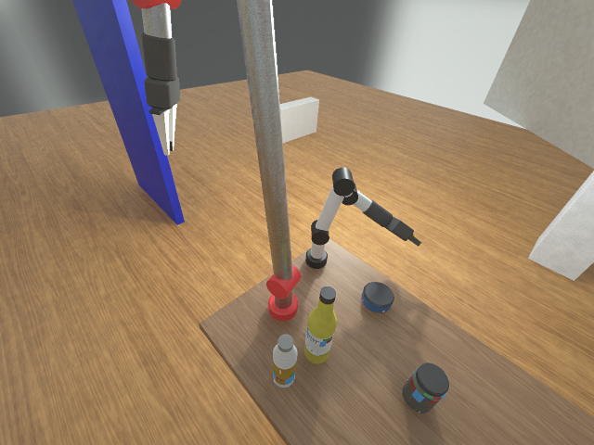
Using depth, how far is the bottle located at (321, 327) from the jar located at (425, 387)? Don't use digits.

Twenty-two centimetres.

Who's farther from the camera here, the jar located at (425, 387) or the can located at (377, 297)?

The can.

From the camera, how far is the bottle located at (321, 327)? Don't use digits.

Fifty-six centimetres.

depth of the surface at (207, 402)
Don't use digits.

One hundred ten centimetres.

